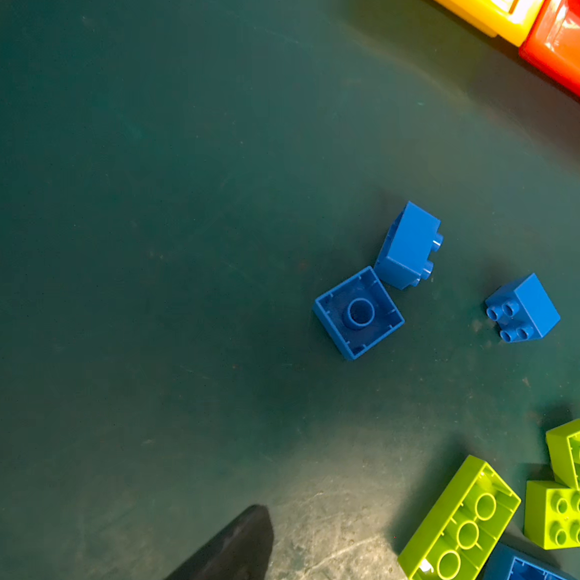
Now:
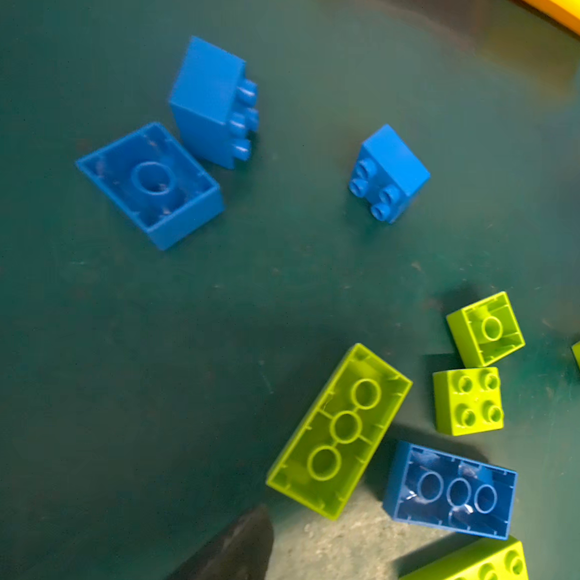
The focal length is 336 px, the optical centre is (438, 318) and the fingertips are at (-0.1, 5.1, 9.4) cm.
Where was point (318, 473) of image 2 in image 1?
[443, 574]
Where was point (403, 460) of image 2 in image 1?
[506, 569]
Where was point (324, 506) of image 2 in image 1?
out of view
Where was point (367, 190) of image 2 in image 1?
[502, 319]
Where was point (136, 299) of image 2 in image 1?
[322, 398]
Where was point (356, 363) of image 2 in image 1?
[481, 478]
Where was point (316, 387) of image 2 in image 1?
[438, 486]
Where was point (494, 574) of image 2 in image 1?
out of view
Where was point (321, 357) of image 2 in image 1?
[444, 458]
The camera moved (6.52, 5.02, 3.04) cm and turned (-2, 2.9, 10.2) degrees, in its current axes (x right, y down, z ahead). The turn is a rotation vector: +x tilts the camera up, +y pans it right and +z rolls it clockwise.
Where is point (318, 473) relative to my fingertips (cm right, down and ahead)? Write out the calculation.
In image 1: (443, 574)
Lens distortion: small
Without the rotation = (443, 574) rotated by (2, -2.9, -10.2) degrees = (469, 552)
Shift in x = 469 - 318 = 151 px
Pixels from centre = 469 - 438 = 31 px
Depth = (focal length * move right - pixels from centre * move ahead) / shift = (336 * 6.52 - 31 * 3.04) / 151 = (2190.72 - 94.24) / 151 = 2096.48 / 151 = 13.9 cm
Right of the camera ≈ -5.0 cm
Down from the camera ≈ 6.0 cm
From the fingertips = (right, down, depth) - fingertips = (-5.0, 6.0, 13.9) - (-0.1, 5.1, 9.4) = (-4.9, 0.9, 4.5) cm
Between the fingers? no
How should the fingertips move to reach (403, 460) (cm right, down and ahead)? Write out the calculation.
In image 1: (506, 569)
Lens distortion: small
Without the rotation = (506, 569) rotated by (2, -2.9, -10.2) degrees = (528, 535)
Shift in x = 528 - 403 = 125 px
Pixels from centre = 528 - 438 = 90 px
Depth = (focal length * move right - pixels from centre * move ahead) / shift = (336 * 6.52 - 90 * 3.04) / 125 = (2190.72 - 273.6) / 125 = 1917.12 / 125 = 15.3 cm
Right of the camera ≈ -1.6 cm
Down from the camera ≈ 6.0 cm
From the fingertips = (right, down, depth) - fingertips = (-1.6, 6.0, 15.3) - (-0.1, 5.1, 9.4) = (-1.5, 0.9, 5.9) cm
Between the fingers? no
